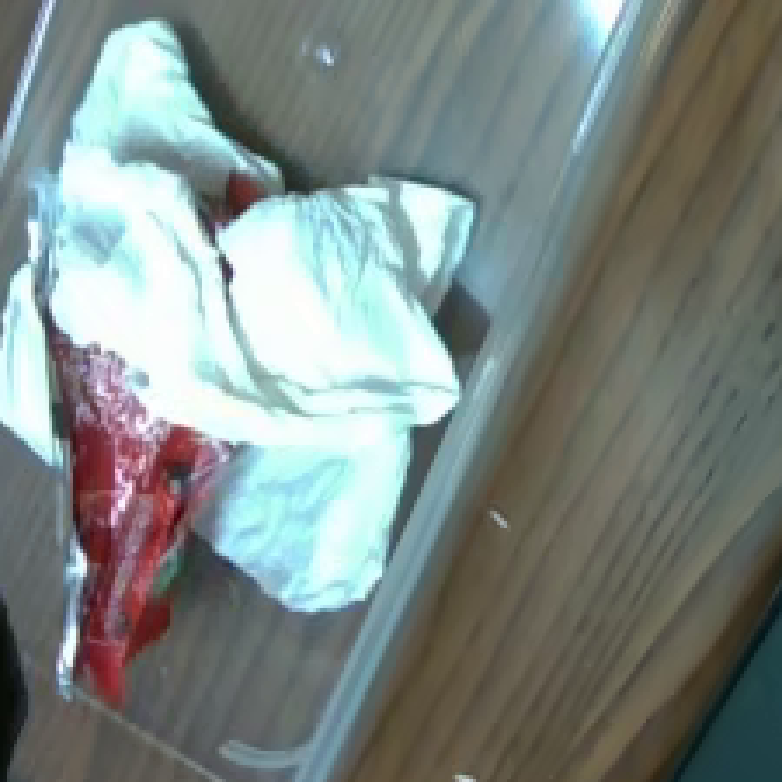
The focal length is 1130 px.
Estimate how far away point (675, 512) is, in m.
0.28
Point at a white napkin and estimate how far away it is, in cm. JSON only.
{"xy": [290, 359], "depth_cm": 26.0}
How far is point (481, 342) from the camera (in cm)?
28.4
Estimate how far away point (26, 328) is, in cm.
29.6
